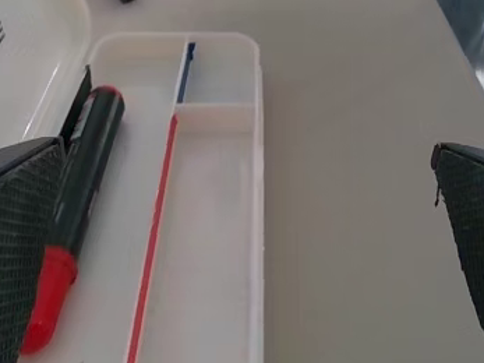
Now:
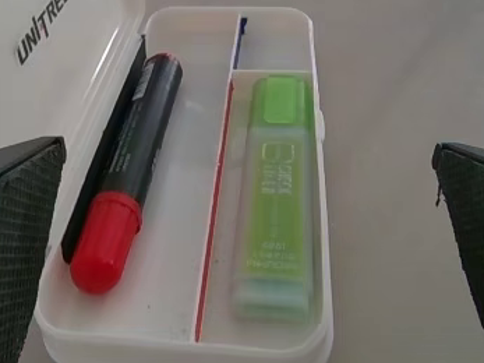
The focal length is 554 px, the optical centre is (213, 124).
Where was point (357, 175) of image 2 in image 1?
[299, 211]
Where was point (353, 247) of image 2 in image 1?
[291, 290]
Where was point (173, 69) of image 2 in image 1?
[114, 103]
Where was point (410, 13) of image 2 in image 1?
[361, 33]
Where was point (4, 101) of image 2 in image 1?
out of view
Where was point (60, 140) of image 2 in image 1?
on the gripper
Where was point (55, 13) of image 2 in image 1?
out of view
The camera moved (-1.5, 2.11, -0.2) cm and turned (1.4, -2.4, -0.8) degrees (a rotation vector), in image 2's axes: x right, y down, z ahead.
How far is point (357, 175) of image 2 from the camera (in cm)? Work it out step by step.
Same point in image 1: (299, 211)
Lens distortion: small
Corrected for the turn = (299, 211) rotated by (-1.4, 2.4, 0.8) degrees = (322, 227)
Parallax in y = 227 - 175 = 52 px
Pixels from centre = 227 - 124 = 103 px
Depth = (focal length * move down - pixels from centre * move ahead) / parallax = (554 * 2.11 - 103 * (-0.2)) / 52 = (1168.94 - (-20.6)) / 52 = 1189.54 / 52 = 22.9 cm
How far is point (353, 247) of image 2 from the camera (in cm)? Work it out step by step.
Same point in image 1: (291, 290)
Lens distortion: small
Corrected for the turn = (291, 290) rotated by (-1.4, 2.4, 0.8) degrees = (313, 307)
Parallax in y = 307 - 247 = 60 px
Pixels from centre = 307 - 124 = 183 px
Depth = (focal length * move down - pixels from centre * move ahead) / parallax = (554 * 2.11 - 183 * (-0.2)) / 60 = (1168.94 - (-36.6)) / 60 = 1205.54 / 60 = 20.1 cm
